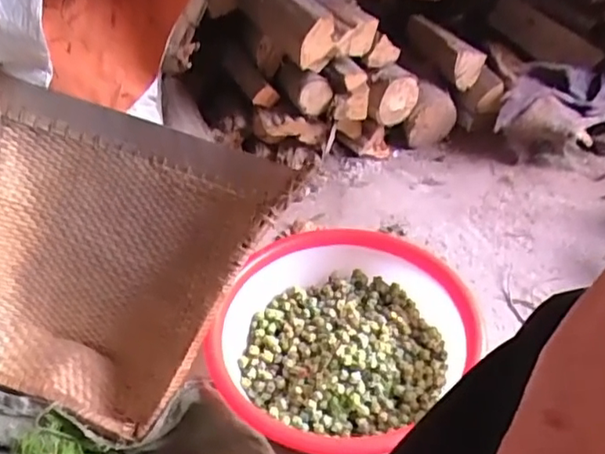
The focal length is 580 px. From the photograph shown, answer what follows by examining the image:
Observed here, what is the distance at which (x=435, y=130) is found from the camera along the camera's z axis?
1228 mm

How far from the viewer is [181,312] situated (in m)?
0.844

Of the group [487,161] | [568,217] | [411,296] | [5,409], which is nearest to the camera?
[5,409]

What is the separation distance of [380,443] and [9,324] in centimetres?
58.3

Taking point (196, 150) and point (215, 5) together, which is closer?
point (196, 150)

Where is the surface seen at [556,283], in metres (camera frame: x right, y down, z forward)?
(0.412, 0.091, 0.963)

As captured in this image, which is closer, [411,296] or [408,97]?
[411,296]

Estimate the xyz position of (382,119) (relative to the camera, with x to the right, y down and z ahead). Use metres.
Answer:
(0.165, -0.222, 1.198)

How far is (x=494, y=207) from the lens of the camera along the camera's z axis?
1107 millimetres

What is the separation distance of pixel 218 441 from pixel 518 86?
2.982ft

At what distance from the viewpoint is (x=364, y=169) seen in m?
1.210

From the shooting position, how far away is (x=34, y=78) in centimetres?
83.4

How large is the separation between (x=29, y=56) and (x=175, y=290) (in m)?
0.394

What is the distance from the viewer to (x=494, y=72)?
4.145 ft

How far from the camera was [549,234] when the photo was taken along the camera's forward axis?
1.047m

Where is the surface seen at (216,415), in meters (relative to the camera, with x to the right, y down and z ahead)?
(-0.111, 0.241, 0.749)

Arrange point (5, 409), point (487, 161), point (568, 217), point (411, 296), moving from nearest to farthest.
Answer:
point (5, 409) → point (411, 296) → point (568, 217) → point (487, 161)

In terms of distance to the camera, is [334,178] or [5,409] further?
[334,178]

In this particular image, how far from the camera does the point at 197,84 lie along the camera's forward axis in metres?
1.252

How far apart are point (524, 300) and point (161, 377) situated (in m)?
0.587

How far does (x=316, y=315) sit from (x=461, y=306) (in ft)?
0.684

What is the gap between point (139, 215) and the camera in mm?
864

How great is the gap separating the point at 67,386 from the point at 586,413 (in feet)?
2.318
